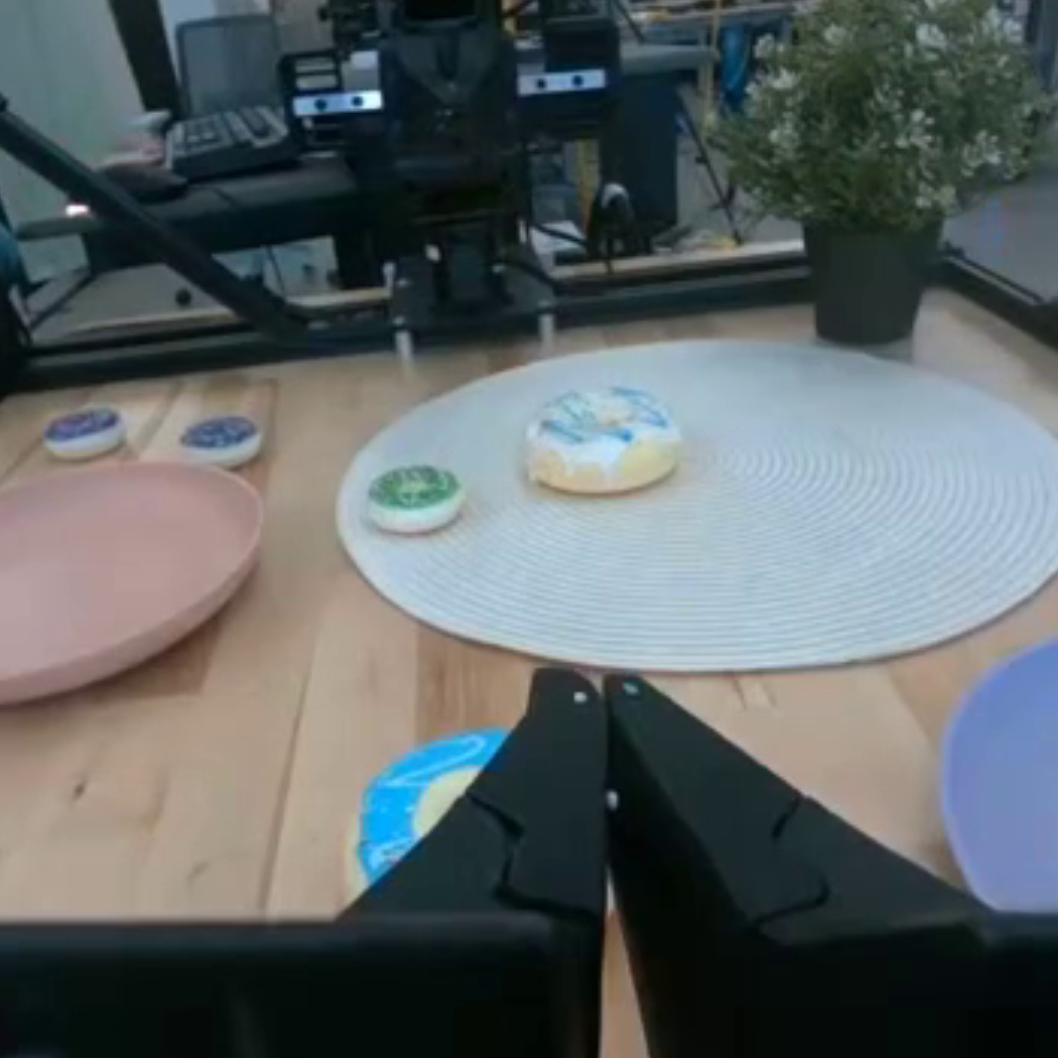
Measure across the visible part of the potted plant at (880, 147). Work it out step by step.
Physical size ~ 14.3 cm
Edges: (763, 66), (961, 203)
Size in pixels = sqrt((961 - 763)**2 + (203 - 66)**2) = 241 px
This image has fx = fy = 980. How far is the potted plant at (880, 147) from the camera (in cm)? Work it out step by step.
Distance = focal length * physical size / size in pixels = 980 * 14.3 / 241 = 58.1 cm
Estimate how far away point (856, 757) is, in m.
0.326
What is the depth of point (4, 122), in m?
0.669
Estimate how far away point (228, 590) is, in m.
0.422
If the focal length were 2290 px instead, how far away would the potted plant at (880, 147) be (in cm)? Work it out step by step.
Distance = focal length * physical size / size in pixels = 2290 * 14.3 / 241 = 135.9 cm
